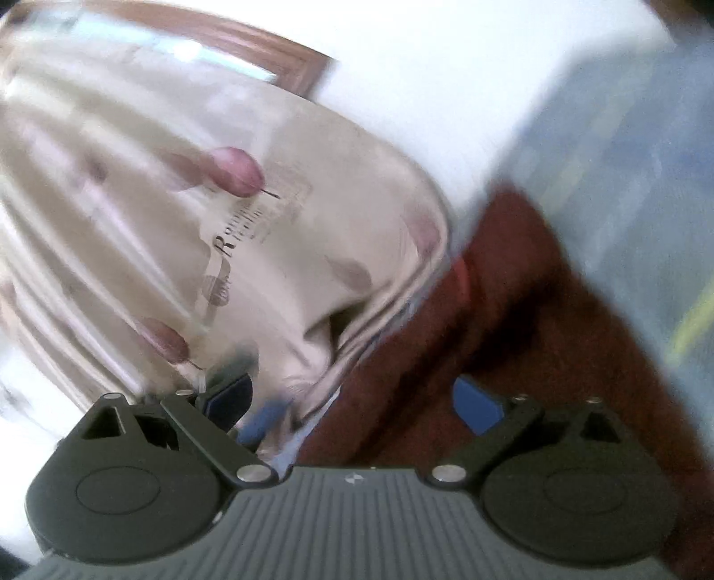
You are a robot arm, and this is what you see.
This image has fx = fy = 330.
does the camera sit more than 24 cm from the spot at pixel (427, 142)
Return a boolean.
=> True
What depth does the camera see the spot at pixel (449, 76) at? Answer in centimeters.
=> 40.3 cm.
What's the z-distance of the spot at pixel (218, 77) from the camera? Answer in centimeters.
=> 45.9 cm.
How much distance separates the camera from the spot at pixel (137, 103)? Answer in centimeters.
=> 47.2 cm.
